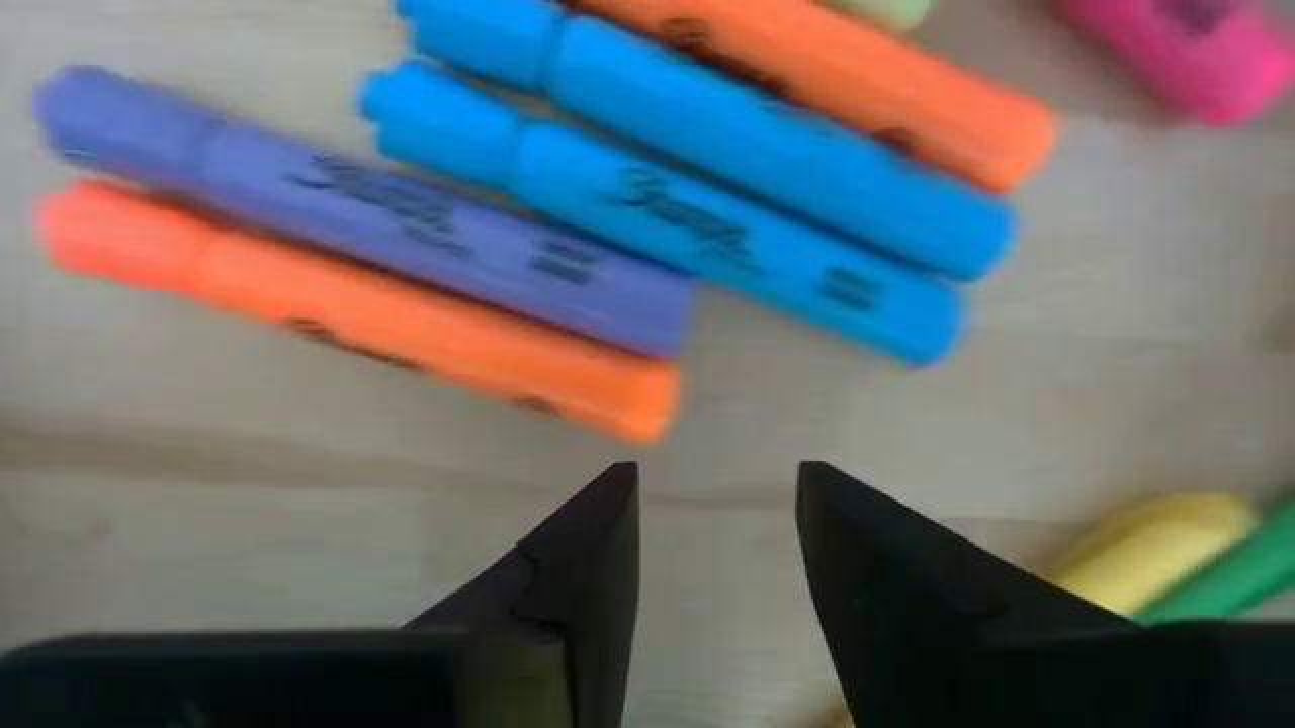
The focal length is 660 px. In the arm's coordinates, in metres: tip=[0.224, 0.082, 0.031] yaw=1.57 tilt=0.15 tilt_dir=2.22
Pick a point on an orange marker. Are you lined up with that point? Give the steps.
Orange marker: at (355, 306)
Where the gripper would land: (676, 406)
Offset right in the picture ≈ -0.063 m
Offset up in the picture ≈ 0.027 m
Picture right, in the arm's axes = (cos(yaw), sin(yaw)) = (cos(1.57), sin(1.57)) = (0.001, 1.000)
Picture up, in the arm's axes = (-sin(yaw), cos(yaw)) = (-1.000, 0.001)
Move = offset right * picture right + offset up * picture up = -0.063 * (0.001, 1.000) + 0.027 * (-1.000, 0.001) = (-0.027, -0.063) m
Target = tip + move = (0.224, 0.082) + (-0.027, -0.063) = (0.197, 0.019) m
Length of the move = sqrt((-0.027)^2 + (-0.063)^2) = 0.069 m
Lined up (within 0.02 m)? 0.069 >= 0.02, so no
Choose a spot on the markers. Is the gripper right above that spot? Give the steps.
Markers: at (506, 223)
Where the gripper would land: (676, 406)
Offset right in the picture ≈ -0.034 m
Offset up in the picture ≈ 0.042 m
Picture right, in the arm's axes = (cos(yaw), sin(yaw)) = (cos(1.57), sin(1.57)) = (0.001, 1.000)
Picture up, in the arm's axes = (-sin(yaw), cos(yaw)) = (-1.000, 0.001)
Move = offset right * picture right + offset up * picture up = -0.034 * (0.001, 1.000) + 0.042 * (-1.000, 0.001) = (-0.042, -0.034) m
Target = tip + move = (0.224, 0.082) + (-0.042, -0.034) = (0.182, 0.048) m
Length of the move = sqrt((-0.042)^2 + (-0.034)^2) = 0.054 m
Lined up (within 0.02 m)? 0.054 >= 0.02, so no
